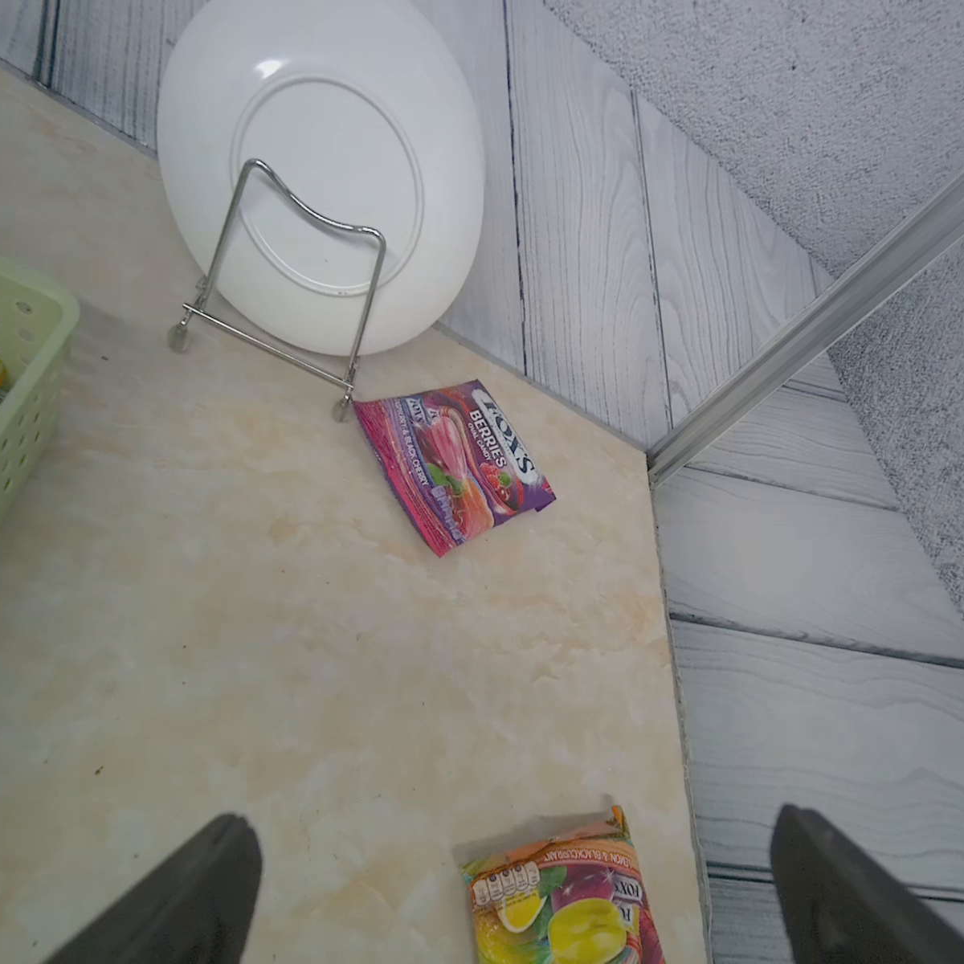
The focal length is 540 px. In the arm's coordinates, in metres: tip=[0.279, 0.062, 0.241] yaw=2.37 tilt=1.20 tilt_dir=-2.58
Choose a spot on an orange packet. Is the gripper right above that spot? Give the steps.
Orange packet: pixel (559, 901)
Where the gripper would land: (259, 911)
Error right in the image ≈ 0.156 m
Error up in the image ≈ 0.010 m
Image right, in the arm's axes = (cos(yaw), sin(yaw)) = (cos(2.37), sin(2.37)) = (-0.717, 0.697)
Image up, in the arm's axes = (-sin(yaw), cos(yaw)) = (-0.697, -0.717)
Move = error right × image right + error up × image up = 0.156 × (-0.717, 0.697) + 0.010 × (-0.697, -0.717) = (-0.119, 0.102) m
New position = tip + move = (0.279, 0.062) + (-0.119, 0.102) = (0.160, 0.164) m
Distance to move = √((-0.119)² + 0.102²) = 0.157 m
Lined up (within 0.02 m)? 0.157 ≥ 0.02, so no
